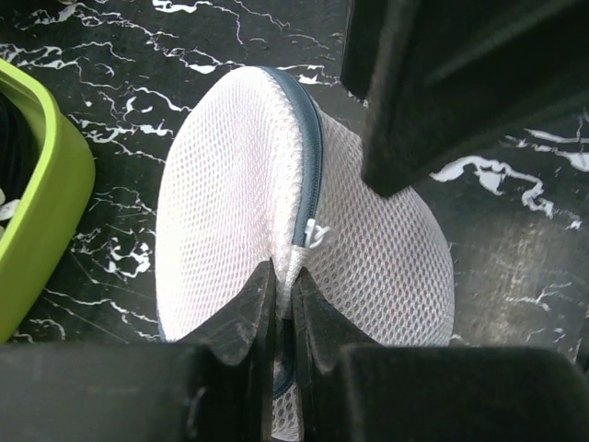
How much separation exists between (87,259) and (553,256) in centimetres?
36.1

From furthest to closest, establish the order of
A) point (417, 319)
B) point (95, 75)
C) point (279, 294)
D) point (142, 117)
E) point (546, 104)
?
point (95, 75) > point (142, 117) > point (417, 319) > point (279, 294) > point (546, 104)

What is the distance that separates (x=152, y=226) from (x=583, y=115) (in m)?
0.34

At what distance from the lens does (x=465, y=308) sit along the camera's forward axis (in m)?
0.27

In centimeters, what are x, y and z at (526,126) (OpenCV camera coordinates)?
(5.5, -2.2, 9.4)

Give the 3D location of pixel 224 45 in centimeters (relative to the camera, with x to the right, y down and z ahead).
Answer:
(-6.4, -16.0, 36.2)

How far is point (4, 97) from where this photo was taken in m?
0.36

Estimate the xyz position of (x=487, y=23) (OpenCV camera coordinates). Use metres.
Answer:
(0.040, -0.041, 0.082)

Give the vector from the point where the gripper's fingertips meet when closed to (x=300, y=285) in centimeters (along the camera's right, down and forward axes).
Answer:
(0.5, -0.1, -3.2)

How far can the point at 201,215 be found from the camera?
19.5 cm

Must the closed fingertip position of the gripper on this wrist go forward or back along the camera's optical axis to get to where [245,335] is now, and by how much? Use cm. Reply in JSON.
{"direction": "back", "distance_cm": 6.8}

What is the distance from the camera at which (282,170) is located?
5.36 inches

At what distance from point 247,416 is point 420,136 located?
7.6 cm

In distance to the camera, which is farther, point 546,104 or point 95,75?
point 95,75

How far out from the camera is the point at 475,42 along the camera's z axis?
3.33 inches

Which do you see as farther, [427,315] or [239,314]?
[427,315]

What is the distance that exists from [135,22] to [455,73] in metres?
0.40

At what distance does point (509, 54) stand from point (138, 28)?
15.61 inches

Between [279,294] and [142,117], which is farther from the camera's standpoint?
[142,117]

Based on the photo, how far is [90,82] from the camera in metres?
0.39

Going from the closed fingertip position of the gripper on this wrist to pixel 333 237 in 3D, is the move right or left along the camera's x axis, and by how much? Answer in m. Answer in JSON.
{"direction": "right", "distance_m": 0.019}

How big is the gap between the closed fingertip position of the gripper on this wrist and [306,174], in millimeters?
40

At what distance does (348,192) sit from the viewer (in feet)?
0.56

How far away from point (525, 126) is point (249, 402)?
86mm

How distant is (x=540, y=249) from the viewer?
26.6 cm

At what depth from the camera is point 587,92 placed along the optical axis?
0.08m

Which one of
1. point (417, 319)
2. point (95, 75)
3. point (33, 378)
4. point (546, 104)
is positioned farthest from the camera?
point (95, 75)
